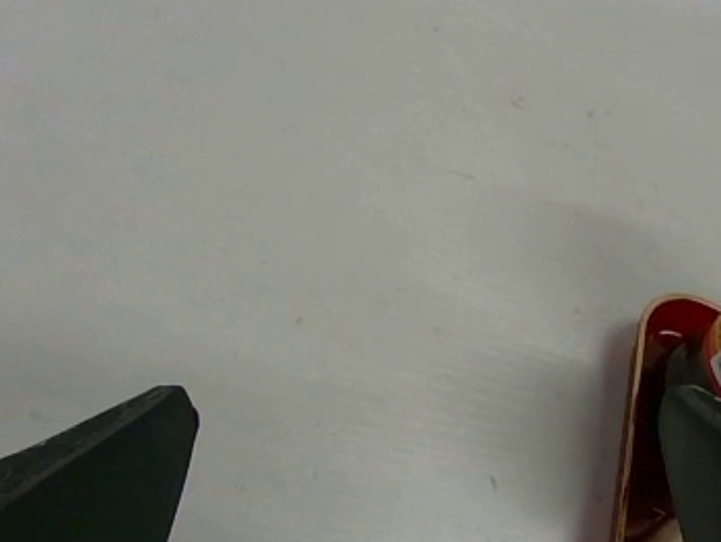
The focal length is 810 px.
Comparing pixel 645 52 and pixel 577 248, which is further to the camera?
pixel 645 52

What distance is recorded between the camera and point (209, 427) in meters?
0.270

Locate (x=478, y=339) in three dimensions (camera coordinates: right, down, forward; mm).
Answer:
(48, 27, 319)

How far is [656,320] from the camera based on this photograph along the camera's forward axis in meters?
0.330

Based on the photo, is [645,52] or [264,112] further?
[645,52]

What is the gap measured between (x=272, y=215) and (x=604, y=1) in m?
0.288

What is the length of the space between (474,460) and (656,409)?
81 mm

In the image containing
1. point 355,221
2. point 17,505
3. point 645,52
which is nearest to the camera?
point 17,505

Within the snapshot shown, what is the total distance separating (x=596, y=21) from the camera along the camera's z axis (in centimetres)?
47.7

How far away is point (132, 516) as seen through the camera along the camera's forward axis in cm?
12.4

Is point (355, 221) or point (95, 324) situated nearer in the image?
point (95, 324)

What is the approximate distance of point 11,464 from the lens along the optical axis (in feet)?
0.349

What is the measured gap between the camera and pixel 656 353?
12.83 inches

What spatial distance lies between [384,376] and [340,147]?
113 millimetres

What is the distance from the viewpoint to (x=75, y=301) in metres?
0.285

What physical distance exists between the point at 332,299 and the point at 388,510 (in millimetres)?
85

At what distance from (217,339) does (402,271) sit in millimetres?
82

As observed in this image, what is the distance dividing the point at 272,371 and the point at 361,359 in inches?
1.32

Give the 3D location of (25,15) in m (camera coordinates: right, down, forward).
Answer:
(-0.139, -0.106, 0.357)

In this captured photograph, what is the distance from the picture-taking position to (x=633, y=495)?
0.285 m

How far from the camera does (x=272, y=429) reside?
0.904 feet

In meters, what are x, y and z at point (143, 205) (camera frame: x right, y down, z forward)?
(-0.081, -0.024, 0.316)

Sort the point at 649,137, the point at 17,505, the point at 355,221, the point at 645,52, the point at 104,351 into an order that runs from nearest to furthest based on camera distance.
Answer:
the point at 17,505, the point at 104,351, the point at 355,221, the point at 649,137, the point at 645,52
